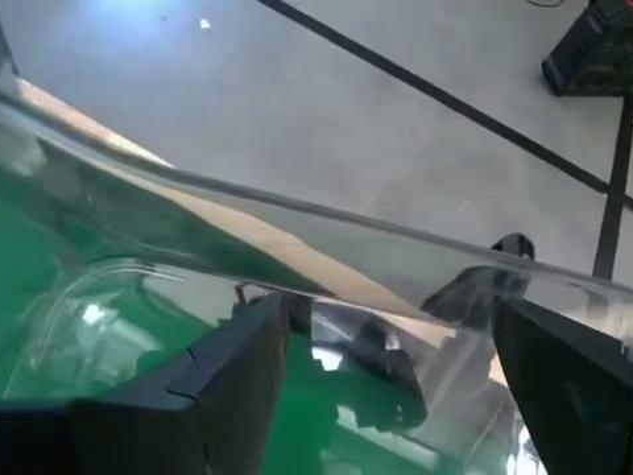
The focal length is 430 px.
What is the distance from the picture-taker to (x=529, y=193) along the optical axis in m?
1.422

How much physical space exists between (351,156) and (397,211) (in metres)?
0.233

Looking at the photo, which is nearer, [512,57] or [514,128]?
[514,128]

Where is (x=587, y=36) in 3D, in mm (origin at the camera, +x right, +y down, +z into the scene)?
(1036, -771, 1541)

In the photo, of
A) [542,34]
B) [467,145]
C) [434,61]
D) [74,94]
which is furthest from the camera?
[542,34]

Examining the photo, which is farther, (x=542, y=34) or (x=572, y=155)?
(x=542, y=34)

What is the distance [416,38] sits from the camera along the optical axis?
172.5 cm

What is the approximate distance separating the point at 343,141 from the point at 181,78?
0.538 m

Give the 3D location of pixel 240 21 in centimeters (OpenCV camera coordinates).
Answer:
(-26.6, -76.7, 155.5)

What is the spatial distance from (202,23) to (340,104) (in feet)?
1.835

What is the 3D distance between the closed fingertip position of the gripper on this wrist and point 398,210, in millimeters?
1201

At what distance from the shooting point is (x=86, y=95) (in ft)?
4.189

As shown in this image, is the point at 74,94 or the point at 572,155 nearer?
the point at 74,94

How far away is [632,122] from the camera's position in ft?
5.737

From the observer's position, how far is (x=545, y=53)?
1.866m

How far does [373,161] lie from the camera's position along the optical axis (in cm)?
135.5

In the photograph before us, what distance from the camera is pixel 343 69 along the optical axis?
153.8 cm

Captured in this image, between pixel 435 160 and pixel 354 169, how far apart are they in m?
0.301

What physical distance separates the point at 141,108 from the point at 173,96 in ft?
0.329

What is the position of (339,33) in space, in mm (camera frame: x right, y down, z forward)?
(91, -779, 1637)

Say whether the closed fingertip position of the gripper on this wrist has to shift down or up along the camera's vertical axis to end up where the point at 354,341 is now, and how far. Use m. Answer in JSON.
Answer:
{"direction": "down", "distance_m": 0.028}

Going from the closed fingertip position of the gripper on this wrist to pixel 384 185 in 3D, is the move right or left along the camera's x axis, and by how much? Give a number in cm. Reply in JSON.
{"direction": "right", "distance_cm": 19.1}

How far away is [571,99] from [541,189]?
598 mm

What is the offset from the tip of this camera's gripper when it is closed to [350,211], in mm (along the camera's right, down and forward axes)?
(79, -94, 1133)

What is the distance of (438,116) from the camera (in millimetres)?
1518

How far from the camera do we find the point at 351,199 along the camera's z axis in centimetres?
126.7

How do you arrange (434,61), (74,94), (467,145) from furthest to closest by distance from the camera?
(434,61) > (467,145) > (74,94)
